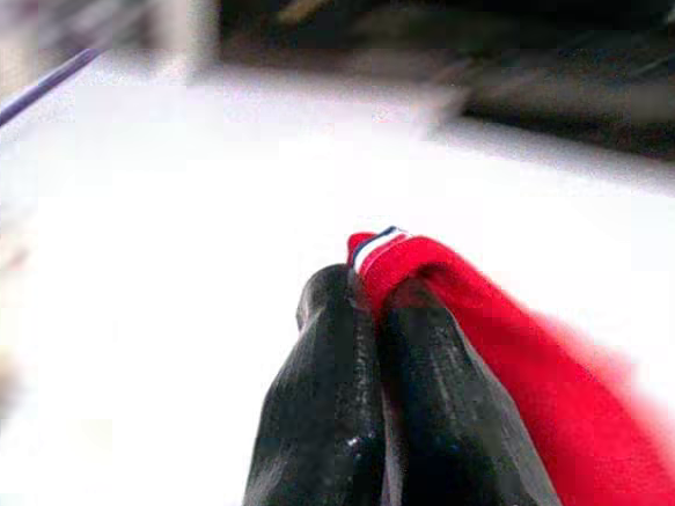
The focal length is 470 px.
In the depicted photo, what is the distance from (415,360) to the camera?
0.219ft

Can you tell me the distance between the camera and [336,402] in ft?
0.194

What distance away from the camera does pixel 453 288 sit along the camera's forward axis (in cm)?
9.5

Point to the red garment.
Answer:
[474, 322]

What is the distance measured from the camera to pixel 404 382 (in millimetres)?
66

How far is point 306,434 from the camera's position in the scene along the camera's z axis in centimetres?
5.7

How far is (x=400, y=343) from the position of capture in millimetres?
71

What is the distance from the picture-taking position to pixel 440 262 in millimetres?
91

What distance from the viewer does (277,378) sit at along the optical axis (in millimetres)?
67
